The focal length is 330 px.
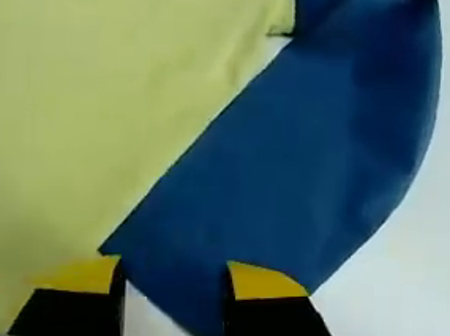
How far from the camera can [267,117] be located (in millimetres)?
156

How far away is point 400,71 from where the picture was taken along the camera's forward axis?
15.9 centimetres

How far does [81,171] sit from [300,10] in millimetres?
144

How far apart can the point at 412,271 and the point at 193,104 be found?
5.96 inches

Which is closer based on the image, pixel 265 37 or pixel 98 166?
pixel 98 166

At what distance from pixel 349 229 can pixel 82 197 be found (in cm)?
12.4

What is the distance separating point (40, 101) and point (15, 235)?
2.54 inches

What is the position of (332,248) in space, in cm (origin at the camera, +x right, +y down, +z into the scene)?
(5.2, 3.9, 15.2)

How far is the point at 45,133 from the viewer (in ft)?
0.44

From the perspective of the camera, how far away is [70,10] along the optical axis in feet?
0.49

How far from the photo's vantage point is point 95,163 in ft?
0.45

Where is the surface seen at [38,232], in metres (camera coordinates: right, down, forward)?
(-0.078, 0.031, 0.126)

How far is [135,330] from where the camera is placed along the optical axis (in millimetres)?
129

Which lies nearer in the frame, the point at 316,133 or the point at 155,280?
the point at 155,280

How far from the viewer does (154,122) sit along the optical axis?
14.6cm

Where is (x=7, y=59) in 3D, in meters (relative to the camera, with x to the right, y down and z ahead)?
(-0.111, -0.053, 0.137)

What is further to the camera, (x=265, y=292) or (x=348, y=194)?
(x=348, y=194)

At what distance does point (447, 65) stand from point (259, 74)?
0.503 ft

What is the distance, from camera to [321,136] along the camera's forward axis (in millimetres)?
159

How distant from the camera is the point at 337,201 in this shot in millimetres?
155

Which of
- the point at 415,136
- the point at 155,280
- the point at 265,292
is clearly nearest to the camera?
the point at 265,292

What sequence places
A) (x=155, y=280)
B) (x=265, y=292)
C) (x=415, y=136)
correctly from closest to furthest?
1. (x=265, y=292)
2. (x=155, y=280)
3. (x=415, y=136)

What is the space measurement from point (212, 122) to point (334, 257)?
8.8cm
